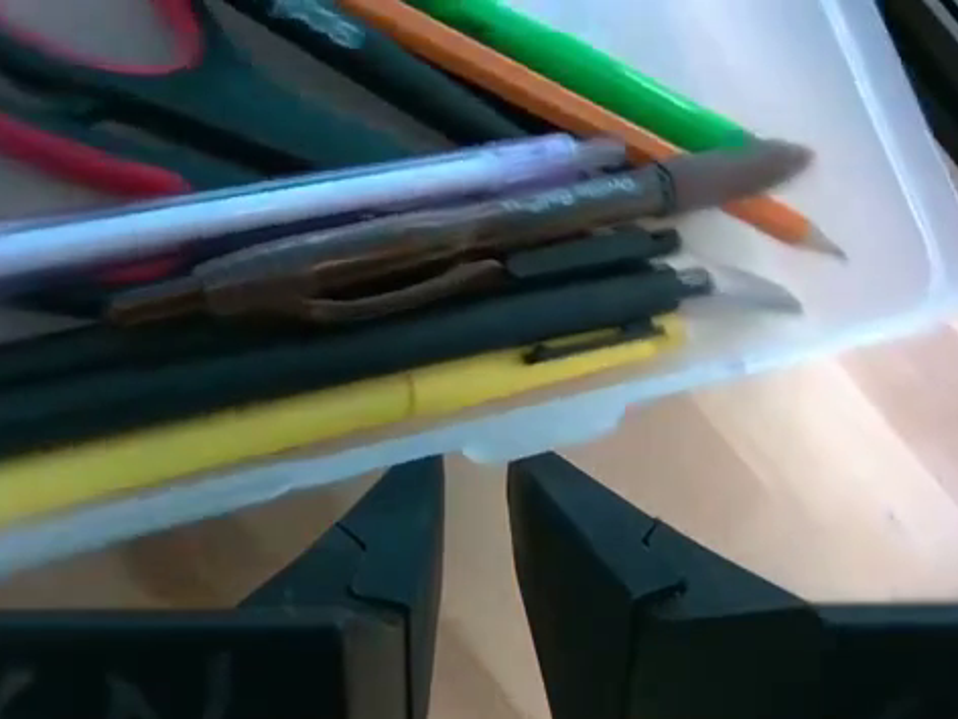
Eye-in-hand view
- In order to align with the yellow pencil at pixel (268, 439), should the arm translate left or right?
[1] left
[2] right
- [1] left
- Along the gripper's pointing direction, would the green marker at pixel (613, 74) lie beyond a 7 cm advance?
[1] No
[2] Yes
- [1] No
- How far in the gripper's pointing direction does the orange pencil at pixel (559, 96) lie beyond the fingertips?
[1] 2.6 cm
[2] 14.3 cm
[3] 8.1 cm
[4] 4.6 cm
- [1] 2.6 cm
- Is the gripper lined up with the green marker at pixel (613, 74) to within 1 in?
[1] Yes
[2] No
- [2] No
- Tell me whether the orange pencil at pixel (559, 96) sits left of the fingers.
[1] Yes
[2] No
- [2] No
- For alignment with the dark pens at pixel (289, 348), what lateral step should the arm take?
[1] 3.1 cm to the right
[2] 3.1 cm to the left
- [2] 3.1 cm to the left
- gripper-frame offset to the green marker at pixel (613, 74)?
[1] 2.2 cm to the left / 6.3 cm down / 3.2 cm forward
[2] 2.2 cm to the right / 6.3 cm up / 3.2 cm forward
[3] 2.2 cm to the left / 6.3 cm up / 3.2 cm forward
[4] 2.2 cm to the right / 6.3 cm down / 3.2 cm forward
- [2] 2.2 cm to the right / 6.3 cm up / 3.2 cm forward
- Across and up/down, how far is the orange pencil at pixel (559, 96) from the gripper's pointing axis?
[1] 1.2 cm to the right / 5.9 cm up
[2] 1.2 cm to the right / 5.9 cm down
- [1] 1.2 cm to the right / 5.9 cm up
